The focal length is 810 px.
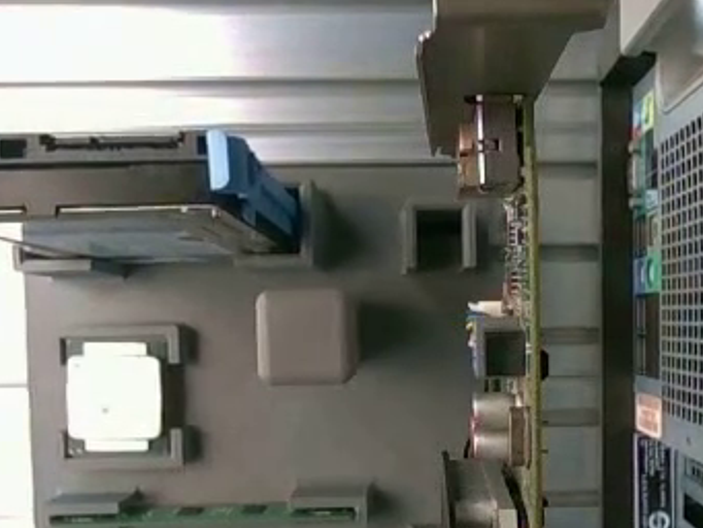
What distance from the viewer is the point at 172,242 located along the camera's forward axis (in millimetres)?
318

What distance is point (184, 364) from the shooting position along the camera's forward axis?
0.390 meters

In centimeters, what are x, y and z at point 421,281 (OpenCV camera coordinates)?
(3.4, 0.9, 38.8)

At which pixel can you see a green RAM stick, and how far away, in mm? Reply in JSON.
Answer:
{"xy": [207, 514], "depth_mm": 369}

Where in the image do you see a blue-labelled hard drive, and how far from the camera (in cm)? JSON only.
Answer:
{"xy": [58, 188], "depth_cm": 24.7}

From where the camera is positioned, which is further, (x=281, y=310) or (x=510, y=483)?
(x=281, y=310)

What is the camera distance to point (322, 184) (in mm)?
396

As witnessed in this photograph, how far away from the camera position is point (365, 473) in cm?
38.2

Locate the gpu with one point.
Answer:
[518, 291]

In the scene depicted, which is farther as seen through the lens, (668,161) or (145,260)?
(145,260)

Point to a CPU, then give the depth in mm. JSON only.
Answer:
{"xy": [114, 401], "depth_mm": 377}

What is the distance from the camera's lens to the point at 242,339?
390mm

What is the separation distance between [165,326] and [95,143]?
0.149 m

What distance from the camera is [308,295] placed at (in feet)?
0.818

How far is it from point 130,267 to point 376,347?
0.120 m

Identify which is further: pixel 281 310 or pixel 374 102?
pixel 374 102

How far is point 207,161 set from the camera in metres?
0.243

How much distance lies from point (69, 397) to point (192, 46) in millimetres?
174

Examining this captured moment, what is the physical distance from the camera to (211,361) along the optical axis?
39.0 cm

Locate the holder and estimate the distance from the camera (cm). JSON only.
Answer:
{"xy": [337, 496], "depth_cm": 36.0}

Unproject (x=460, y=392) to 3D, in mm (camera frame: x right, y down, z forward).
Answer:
(52, 62, 383)

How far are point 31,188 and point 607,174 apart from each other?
9.58 inches
